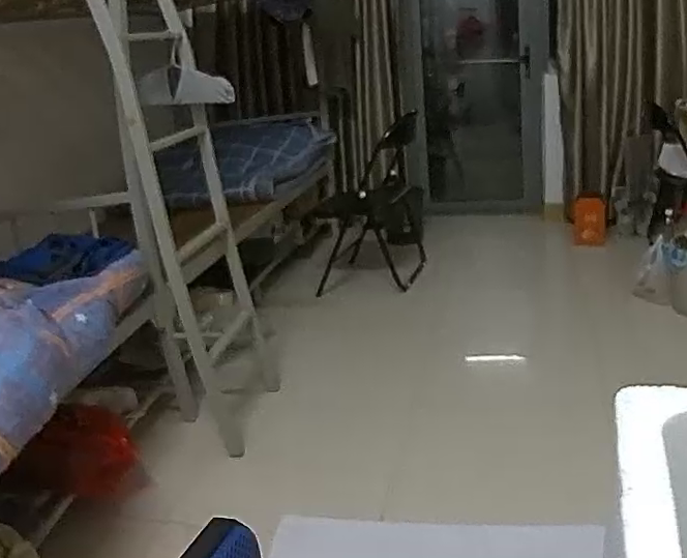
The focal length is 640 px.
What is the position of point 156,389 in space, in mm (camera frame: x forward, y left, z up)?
(2029, 630, -344)

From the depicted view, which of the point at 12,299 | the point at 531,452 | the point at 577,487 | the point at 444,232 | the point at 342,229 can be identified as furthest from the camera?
the point at 444,232

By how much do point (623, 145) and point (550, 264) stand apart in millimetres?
823

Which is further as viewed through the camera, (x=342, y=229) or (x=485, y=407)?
(x=342, y=229)

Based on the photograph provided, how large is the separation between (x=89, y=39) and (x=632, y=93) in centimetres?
287.6

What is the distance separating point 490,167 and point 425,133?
0.448 meters

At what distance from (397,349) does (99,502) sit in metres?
1.176

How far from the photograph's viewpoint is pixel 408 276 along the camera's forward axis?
2.952 m

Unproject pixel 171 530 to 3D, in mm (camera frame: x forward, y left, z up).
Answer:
(1529, 477, -623)

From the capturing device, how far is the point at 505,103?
3595 millimetres

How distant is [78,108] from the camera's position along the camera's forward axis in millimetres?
2817

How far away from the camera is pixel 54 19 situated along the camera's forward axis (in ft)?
8.484

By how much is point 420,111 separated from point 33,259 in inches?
101.63

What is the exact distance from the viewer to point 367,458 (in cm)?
171.9

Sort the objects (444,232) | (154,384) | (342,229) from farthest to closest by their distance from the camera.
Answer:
1. (444,232)
2. (342,229)
3. (154,384)

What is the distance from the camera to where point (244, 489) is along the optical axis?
1.662m

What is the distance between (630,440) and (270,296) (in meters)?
2.798

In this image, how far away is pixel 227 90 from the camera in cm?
176.3

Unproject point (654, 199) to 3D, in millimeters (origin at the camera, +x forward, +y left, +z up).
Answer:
(2866, -1510, 419)

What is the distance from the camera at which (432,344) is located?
7.538ft

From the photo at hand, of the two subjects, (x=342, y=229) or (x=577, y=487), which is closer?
(x=577, y=487)

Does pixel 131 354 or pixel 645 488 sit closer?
pixel 645 488

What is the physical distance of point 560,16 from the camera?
3184 millimetres
